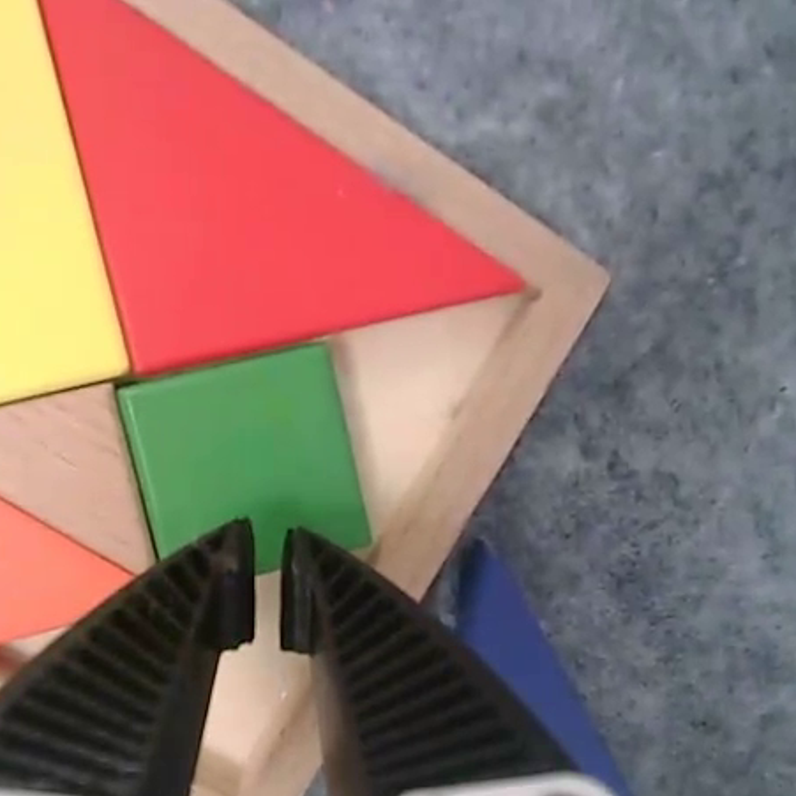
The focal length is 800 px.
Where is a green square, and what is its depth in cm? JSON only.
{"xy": [246, 450], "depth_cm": 13.0}
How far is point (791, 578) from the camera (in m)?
0.160
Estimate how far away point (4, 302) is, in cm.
12.4
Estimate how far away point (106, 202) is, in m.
0.126
